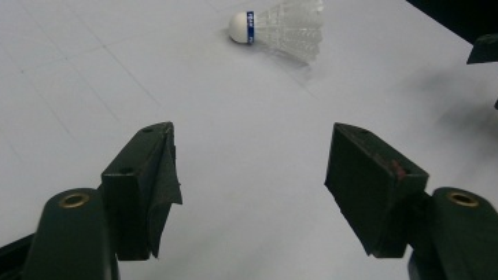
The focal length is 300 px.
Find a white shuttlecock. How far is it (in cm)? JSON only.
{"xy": [287, 26], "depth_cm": 24.9}
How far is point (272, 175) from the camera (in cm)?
20.9
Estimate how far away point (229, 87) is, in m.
0.244
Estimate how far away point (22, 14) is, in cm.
23.1
